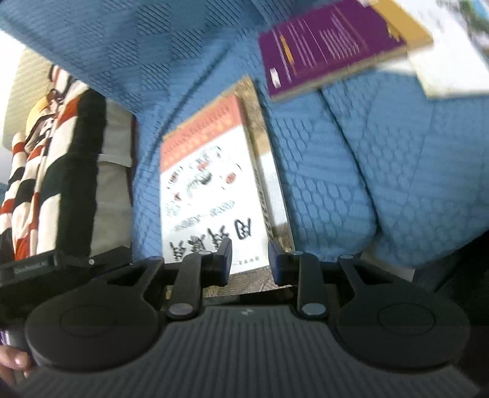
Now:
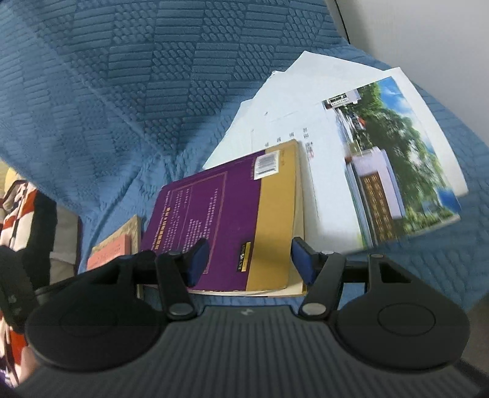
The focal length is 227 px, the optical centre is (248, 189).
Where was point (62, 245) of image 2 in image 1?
[114, 147]
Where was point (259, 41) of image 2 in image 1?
out of view
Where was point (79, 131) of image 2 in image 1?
[163, 3]
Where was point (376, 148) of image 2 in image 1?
[478, 32]
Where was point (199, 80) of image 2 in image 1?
out of view
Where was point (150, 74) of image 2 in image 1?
out of view
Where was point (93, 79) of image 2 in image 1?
out of view
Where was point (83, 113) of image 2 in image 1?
out of view
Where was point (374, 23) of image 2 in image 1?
out of view
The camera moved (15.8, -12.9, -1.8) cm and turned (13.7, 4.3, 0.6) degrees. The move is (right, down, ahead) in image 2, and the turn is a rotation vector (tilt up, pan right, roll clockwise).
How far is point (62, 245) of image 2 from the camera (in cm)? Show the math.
Same point in image 1: (114, 147)
Lens distortion: too large to triangulate
Depth by eye ≈ 41.9 cm
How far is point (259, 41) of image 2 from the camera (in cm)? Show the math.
Same point in image 1: out of view, so can't triangulate
Depth by eye ≈ 28.1 cm
